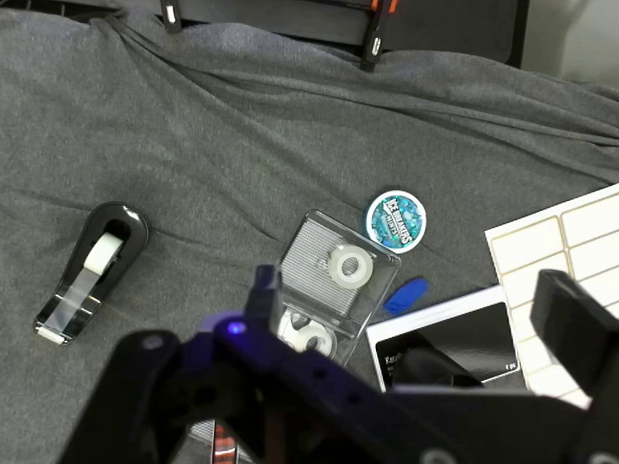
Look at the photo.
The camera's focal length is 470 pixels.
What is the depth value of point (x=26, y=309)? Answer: Approximately 21.6 inches.
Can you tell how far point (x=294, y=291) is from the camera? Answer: Approximately 23.0 inches.
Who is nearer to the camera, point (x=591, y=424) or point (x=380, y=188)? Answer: Point (x=591, y=424).
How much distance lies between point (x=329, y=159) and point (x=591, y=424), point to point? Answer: Approximately 20.5 inches.
